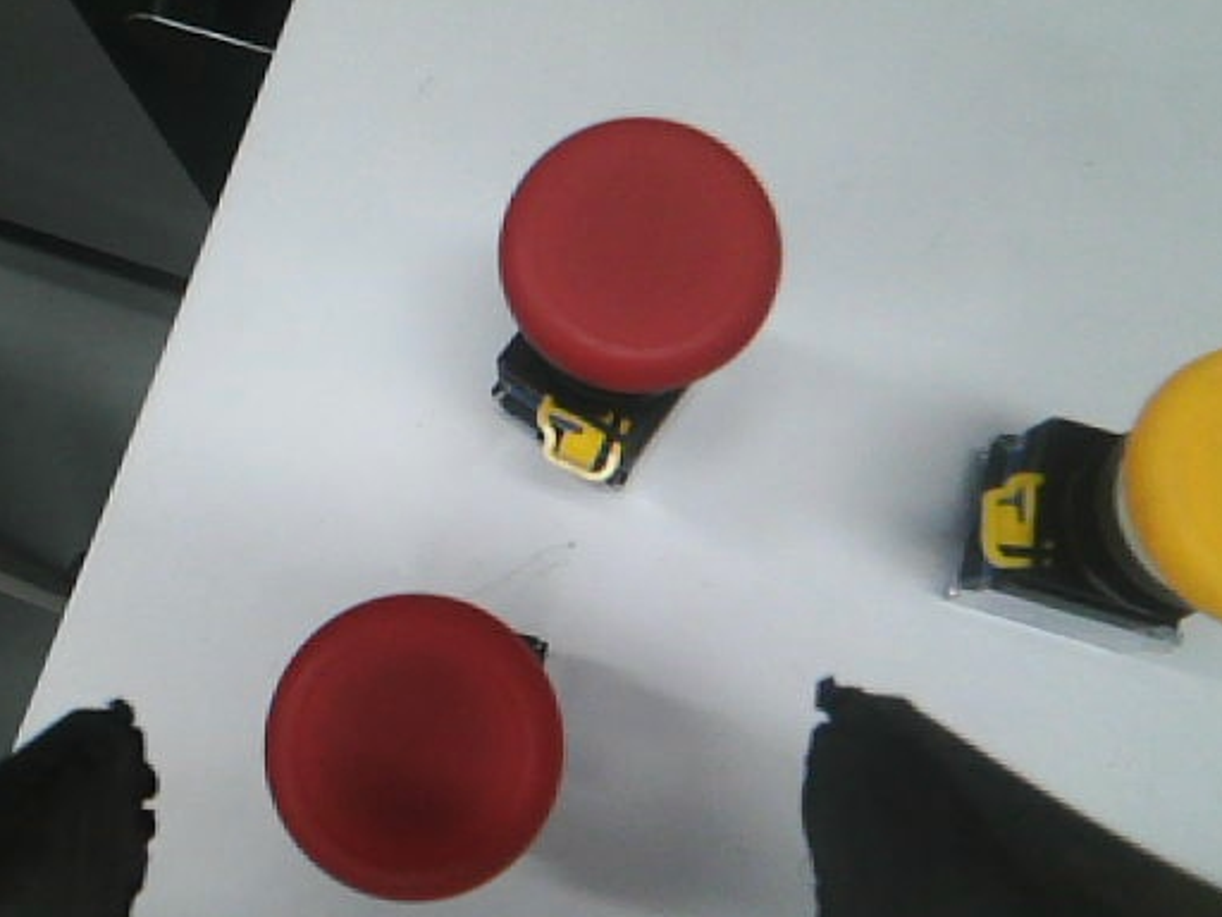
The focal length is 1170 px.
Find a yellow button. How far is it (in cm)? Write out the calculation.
Position in the image: (1142, 514)
Edge pixels: (1176, 373), (1176, 593)
Span in the image = 593 − 373 = 220 px
Real span ≈ 2.9 cm
Depth = focal length × real span / span in the image = 1170 × 2.9 / 220 = 15.4 cm
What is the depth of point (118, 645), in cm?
22.8
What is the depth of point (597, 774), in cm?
22.1
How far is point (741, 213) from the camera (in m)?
0.158
